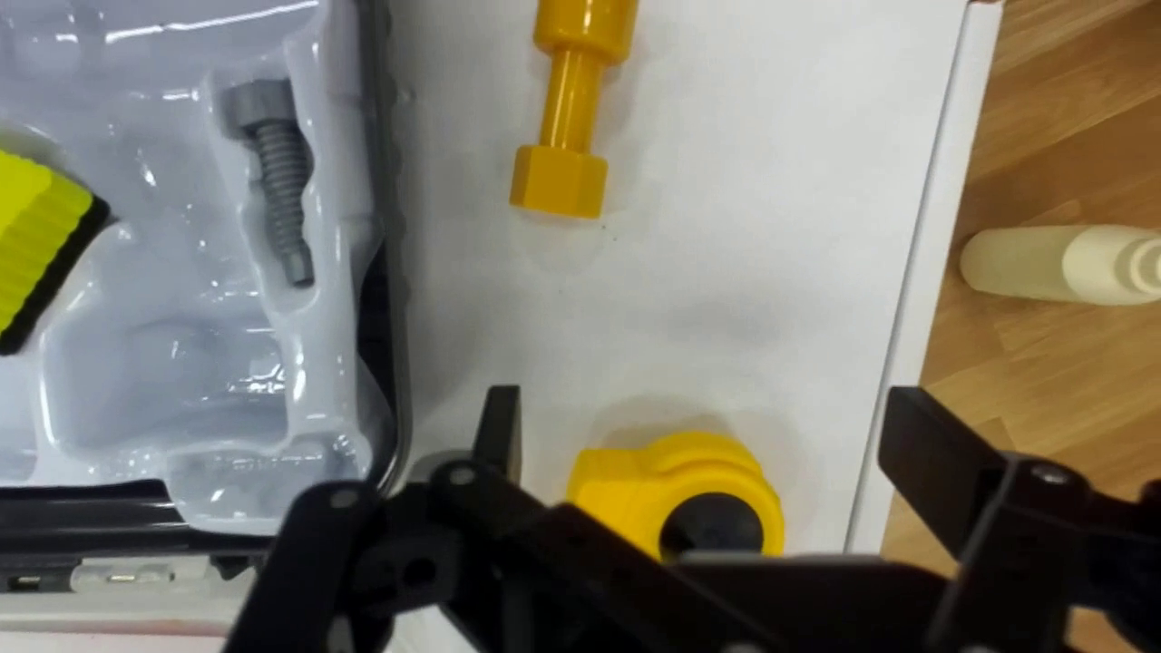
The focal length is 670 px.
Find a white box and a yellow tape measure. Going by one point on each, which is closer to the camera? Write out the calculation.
White box: pixel (744, 262), depth: about 21.3 cm
Yellow tape measure: pixel (647, 492), depth: about 18.8 cm
Depths: 18.8 < 21.3
Answer: yellow tape measure
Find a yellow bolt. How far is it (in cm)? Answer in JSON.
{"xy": [571, 108], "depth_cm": 19.1}
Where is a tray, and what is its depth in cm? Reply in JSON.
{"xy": [195, 262], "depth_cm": 20.9}
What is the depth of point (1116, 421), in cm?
30.6
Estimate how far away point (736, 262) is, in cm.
21.3
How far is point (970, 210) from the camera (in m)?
0.30
